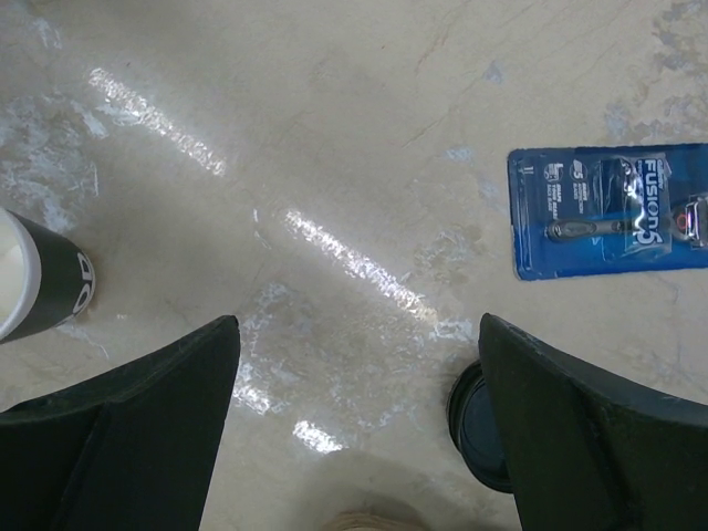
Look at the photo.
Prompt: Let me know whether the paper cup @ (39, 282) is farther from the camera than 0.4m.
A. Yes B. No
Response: B

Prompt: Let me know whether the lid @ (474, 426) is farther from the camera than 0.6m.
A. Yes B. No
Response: B

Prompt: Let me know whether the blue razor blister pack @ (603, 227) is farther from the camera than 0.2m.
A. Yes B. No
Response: A

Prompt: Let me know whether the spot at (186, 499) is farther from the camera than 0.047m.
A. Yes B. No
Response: A

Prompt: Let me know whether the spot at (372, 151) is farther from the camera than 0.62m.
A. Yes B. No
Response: B

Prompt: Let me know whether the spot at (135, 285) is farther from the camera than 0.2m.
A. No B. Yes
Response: B

